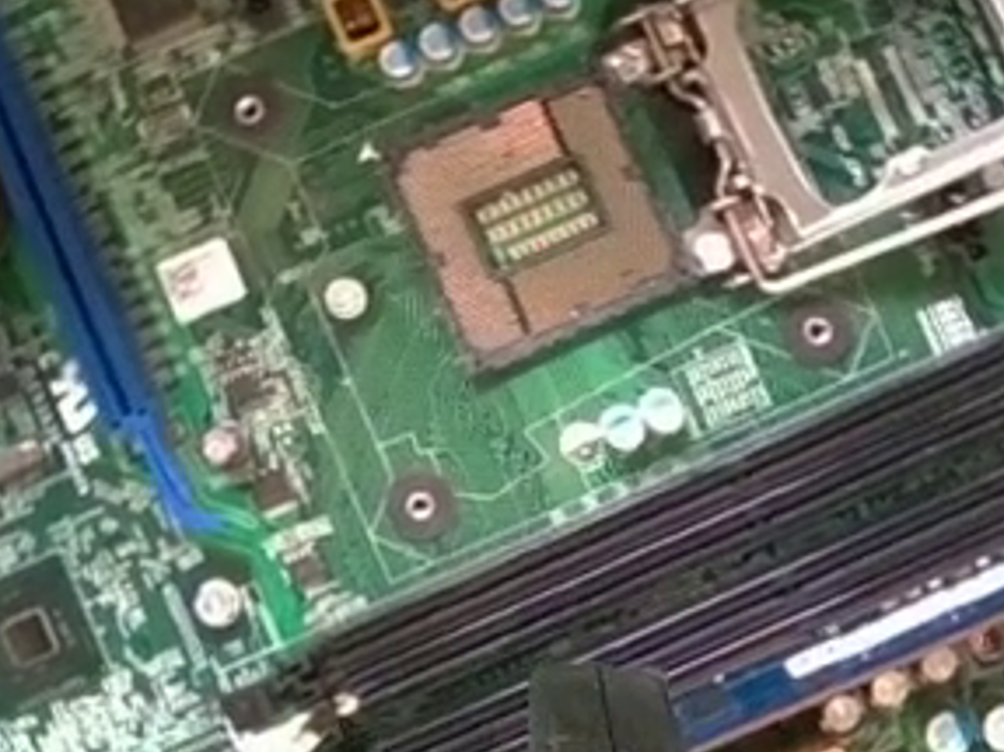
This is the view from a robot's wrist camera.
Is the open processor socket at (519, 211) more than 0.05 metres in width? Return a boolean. false
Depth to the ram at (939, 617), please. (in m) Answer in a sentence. The distance between the lens and the ram at (939, 617) is 0.21 metres.
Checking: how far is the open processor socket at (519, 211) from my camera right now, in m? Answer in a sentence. From the viewpoint of this photo, the open processor socket at (519, 211) is 0.24 metres away.
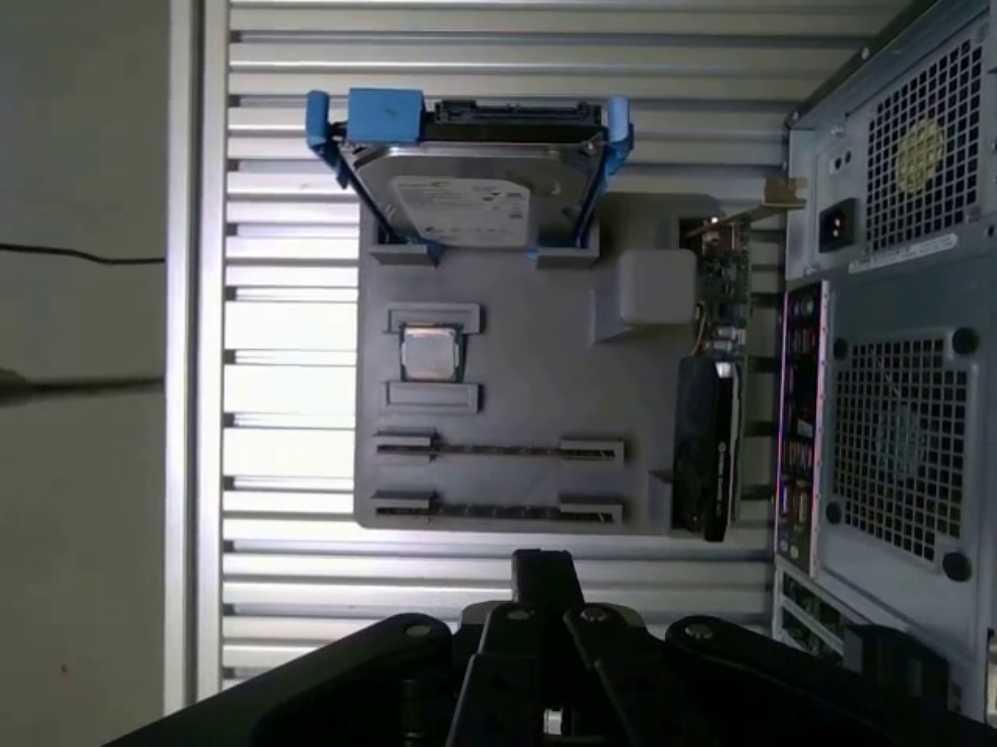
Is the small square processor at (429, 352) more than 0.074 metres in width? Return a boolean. false
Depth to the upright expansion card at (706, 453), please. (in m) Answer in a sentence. The distance between the lens and the upright expansion card at (706, 453) is 0.30 metres.
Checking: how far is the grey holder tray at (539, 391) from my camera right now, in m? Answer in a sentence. From the viewpoint of this photo, the grey holder tray at (539, 391) is 0.37 metres away.
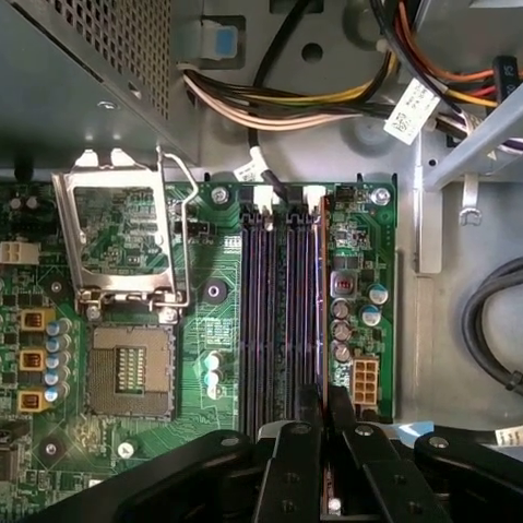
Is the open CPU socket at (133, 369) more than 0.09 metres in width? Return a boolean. false
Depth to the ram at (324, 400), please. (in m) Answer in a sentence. The distance between the lens and the ram at (324, 400) is 0.15 metres.
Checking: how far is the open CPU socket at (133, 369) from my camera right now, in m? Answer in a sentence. From the viewpoint of this photo, the open CPU socket at (133, 369) is 0.20 metres away.
